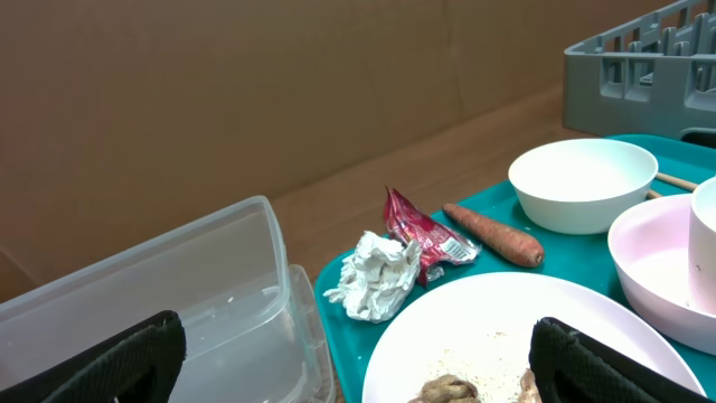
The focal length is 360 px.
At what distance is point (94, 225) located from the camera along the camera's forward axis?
0.579m

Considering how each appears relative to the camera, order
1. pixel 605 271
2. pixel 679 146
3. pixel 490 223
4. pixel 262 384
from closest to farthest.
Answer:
1. pixel 262 384
2. pixel 605 271
3. pixel 490 223
4. pixel 679 146

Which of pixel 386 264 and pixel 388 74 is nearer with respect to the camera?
pixel 386 264

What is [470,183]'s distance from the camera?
0.472 metres

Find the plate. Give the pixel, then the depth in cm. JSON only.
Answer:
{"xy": [505, 329], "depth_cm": 26.2}

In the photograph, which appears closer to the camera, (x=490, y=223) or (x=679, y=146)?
(x=490, y=223)

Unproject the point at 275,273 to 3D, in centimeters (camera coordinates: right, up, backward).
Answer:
(-9.2, -7.8, -40.1)

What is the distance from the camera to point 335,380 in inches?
10.98

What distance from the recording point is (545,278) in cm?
27.4

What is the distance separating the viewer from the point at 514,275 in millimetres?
286

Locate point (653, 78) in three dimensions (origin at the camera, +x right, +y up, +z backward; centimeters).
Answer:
(31.4, 13.2, -38.3)

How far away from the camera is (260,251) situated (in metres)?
0.383

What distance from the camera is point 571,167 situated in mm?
378

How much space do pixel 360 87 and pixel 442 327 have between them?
1.376 ft

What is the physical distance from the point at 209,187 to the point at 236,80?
0.179 metres

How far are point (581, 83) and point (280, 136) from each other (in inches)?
17.18

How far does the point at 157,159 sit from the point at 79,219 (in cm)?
16.2

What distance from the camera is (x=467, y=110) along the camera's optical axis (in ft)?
2.127
